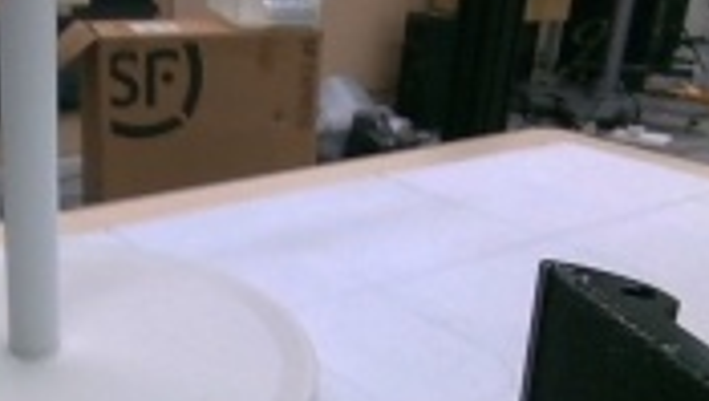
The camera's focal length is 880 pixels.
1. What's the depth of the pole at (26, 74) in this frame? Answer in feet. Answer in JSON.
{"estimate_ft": 0.9}
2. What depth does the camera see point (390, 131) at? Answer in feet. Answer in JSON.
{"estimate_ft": 8.7}
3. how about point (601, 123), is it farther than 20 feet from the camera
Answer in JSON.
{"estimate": false}
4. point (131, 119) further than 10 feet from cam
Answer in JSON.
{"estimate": false}
